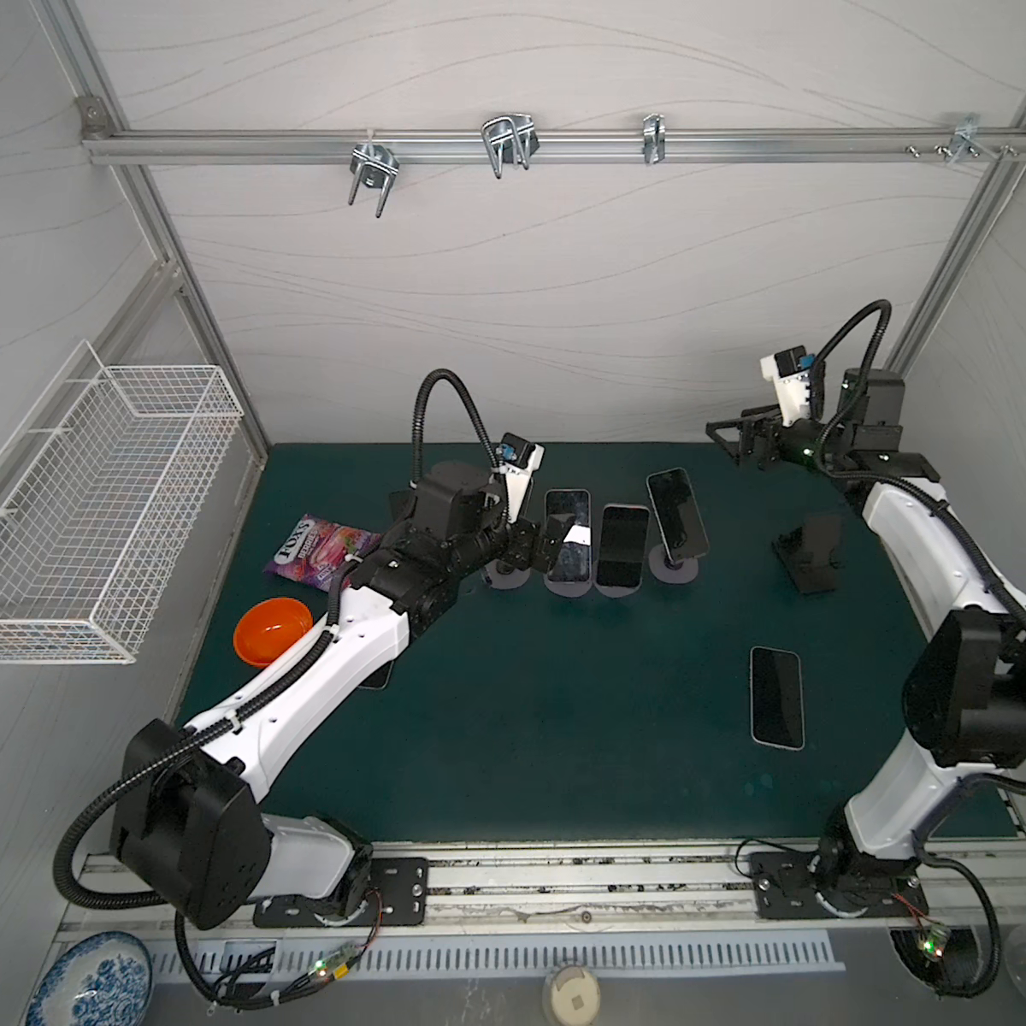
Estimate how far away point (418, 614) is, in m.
0.558
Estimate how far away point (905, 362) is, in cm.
110.0
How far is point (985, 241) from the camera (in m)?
0.931
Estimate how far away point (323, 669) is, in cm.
48.7
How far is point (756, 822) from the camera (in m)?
0.824
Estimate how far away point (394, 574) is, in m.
0.574
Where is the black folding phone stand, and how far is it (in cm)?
(414, 503), 59.1 cm
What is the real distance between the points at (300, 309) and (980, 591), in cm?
99.9
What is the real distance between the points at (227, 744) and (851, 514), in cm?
61.8
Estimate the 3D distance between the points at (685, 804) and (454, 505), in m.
0.537
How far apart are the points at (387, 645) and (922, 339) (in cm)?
102.8
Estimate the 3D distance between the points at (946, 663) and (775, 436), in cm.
35.2
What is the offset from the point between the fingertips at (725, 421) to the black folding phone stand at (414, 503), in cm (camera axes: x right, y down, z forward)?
-37.8, 11.5, -27.9
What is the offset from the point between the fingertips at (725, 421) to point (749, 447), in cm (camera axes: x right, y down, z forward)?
0.4, 4.5, -8.5
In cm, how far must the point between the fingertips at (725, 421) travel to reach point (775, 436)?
10.5
